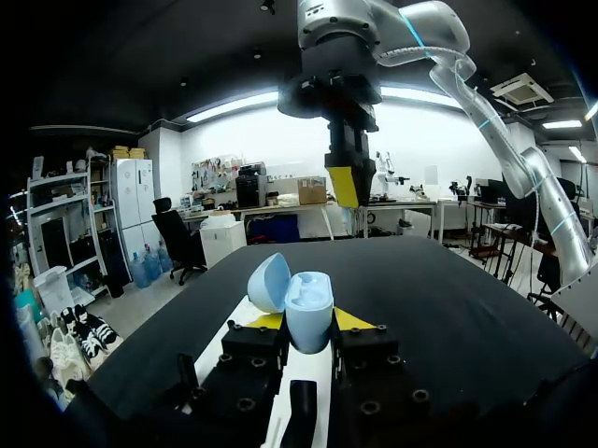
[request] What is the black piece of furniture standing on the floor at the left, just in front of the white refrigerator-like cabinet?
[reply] An office chair
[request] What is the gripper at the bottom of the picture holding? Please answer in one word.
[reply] Case
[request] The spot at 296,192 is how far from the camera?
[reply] 3.02m
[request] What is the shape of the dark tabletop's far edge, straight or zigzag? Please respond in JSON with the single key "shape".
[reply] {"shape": "straight"}
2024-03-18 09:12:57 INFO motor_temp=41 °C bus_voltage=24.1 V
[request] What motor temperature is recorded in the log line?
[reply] The recorded motor temperature is 41 °C.
